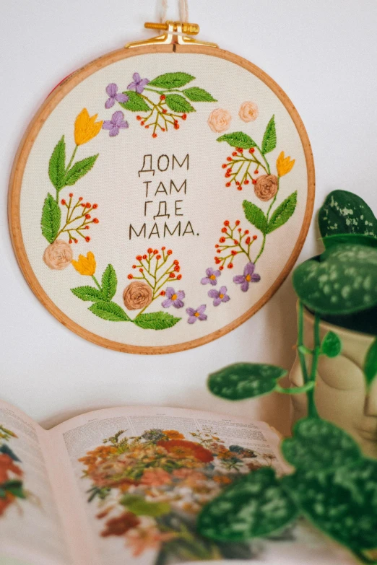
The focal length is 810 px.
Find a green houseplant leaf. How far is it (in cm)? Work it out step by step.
Position in the image: (248, 509)
Edge pixels: (198, 529), (288, 493)
Apparent size = sqrt((288 - 198)**2 + (529 - 493)**2) = 97 px
Real size ~ 5.0 cm
Distance = focal length * real size / apparent size = 810 * 5.0 / 97 = 41.8 cm
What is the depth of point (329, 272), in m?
0.45
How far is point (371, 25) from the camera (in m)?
0.58
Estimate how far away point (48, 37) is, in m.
0.51
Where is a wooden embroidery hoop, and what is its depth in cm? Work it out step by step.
Position in the image: (40, 123)
Edge pixels: (54, 317), (239, 57)
Apparent size = sqrt((239 - 54)**2 + (317 - 57)**2) = 319 px
Real size ~ 20.6 cm
Distance = focal length * real size / apparent size = 810 * 20.6 / 319 = 52.3 cm
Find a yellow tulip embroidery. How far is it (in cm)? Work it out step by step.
Position in the image: (86, 127)
Edge pixels: (80, 144), (88, 112)
Apparent size = sqrt((88 - 80)**2 + (144 - 112)**2) = 33 px
Real size ~ 2.1 cm
Distance = focal length * real size / apparent size = 810 * 2.1 / 33 = 51.5 cm
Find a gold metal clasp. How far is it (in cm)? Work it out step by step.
Position in the image: (172, 34)
Edge pixels: (125, 45), (215, 43)
Apparent size = sqrt((215 - 125)**2 + (45 - 43)**2) = 90 px
Real size ~ 5.8 cm
Distance = focal length * real size / apparent size = 810 * 5.8 / 90 = 52.2 cm
